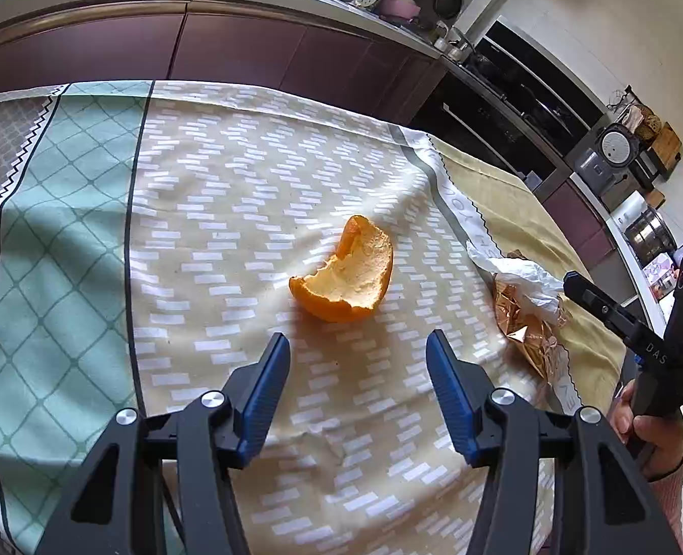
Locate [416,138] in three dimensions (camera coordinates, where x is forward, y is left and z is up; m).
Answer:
(0.370, -0.097, 0.181)

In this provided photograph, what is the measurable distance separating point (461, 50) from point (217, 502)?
2.069 m

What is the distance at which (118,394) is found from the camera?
93 millimetres

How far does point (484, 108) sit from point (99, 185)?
1.681 m

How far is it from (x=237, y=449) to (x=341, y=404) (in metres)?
0.078

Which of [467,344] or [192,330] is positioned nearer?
[192,330]

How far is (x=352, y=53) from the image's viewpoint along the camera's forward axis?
31.44 inches

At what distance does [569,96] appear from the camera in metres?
1.252

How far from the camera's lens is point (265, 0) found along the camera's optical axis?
0.420 meters

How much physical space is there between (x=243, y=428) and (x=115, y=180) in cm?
15.7

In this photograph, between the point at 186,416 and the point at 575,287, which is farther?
the point at 575,287

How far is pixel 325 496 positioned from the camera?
10.8 cm

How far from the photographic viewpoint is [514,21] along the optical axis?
1.224m

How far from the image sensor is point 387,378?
0.160 m

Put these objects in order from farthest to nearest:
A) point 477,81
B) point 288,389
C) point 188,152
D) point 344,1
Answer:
point 477,81, point 344,1, point 188,152, point 288,389

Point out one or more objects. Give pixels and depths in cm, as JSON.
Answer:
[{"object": "orange peel", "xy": [349, 276], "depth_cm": 16.4}]

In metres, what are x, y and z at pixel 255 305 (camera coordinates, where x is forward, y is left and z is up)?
(0.148, 0.042, -0.014)

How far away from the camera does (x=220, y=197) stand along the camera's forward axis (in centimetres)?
17.4
